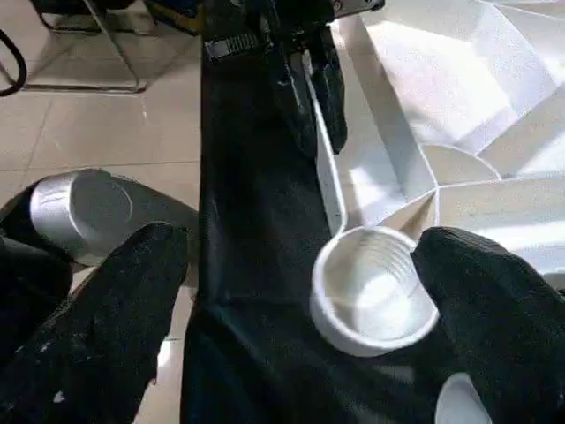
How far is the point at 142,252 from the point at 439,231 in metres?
0.07

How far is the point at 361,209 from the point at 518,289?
16.2cm

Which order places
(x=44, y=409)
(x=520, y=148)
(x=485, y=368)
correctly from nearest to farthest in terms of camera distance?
(x=44, y=409) < (x=485, y=368) < (x=520, y=148)

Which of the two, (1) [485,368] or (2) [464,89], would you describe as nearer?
(1) [485,368]

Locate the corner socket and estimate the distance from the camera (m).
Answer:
(371, 292), 0.188 m

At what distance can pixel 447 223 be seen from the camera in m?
0.21

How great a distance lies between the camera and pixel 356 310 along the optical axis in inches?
7.22

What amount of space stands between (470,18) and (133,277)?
1.241ft

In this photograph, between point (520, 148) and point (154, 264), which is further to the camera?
point (520, 148)

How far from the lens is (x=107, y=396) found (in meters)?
0.06

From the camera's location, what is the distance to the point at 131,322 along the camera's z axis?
0.212 feet

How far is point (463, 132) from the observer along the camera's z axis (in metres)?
0.26

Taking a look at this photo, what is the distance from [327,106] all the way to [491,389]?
0.601ft

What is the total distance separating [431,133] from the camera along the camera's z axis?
261 mm

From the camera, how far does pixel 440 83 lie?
294 millimetres

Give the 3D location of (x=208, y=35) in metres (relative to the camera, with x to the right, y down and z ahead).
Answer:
(-0.066, -0.159, 0.303)

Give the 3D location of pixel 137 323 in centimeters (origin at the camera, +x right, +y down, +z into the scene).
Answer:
(-2.8, 2.1, 6.7)

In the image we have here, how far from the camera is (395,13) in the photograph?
0.32 m
